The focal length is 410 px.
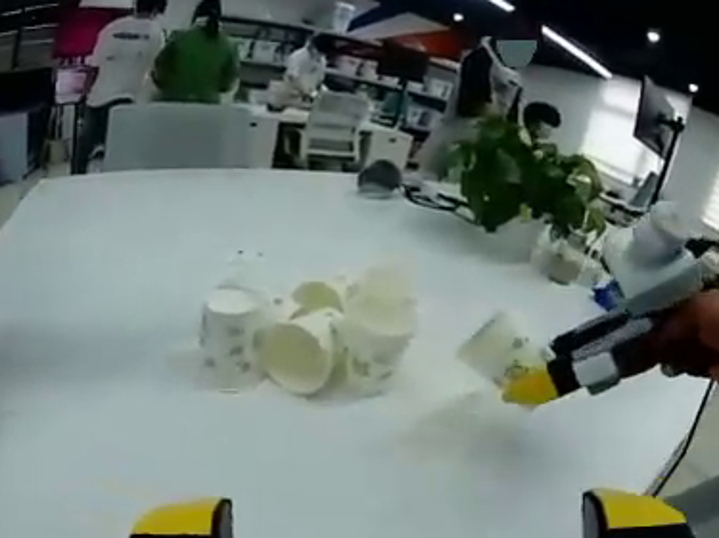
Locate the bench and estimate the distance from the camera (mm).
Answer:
(69, 427), 283 mm

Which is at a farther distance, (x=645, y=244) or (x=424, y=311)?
(x=424, y=311)

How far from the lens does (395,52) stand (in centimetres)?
348.9

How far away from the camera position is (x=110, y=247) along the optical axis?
1.944 ft

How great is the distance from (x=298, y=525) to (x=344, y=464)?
0.249 ft

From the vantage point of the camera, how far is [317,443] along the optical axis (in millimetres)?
339

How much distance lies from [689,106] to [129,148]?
19.086 ft

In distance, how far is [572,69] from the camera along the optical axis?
193.53 inches

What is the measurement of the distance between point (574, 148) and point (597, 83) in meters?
1.093

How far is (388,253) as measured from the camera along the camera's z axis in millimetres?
771

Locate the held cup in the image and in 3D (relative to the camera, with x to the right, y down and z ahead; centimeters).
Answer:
(495, 347), at (11.4, 6.5, 32.2)

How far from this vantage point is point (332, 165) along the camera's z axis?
3.018 meters

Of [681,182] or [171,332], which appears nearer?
[171,332]

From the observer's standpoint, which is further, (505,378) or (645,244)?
(505,378)

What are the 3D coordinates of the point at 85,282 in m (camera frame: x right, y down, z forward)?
(-0.402, 0.007, 0.492)

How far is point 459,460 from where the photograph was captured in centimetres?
34.4

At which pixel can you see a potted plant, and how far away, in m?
(526, 179), 0.790 m

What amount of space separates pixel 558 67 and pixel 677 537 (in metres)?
6.616

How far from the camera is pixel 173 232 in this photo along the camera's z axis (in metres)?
0.686

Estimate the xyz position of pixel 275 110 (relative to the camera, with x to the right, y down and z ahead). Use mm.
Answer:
(-673, -1239, 2941)
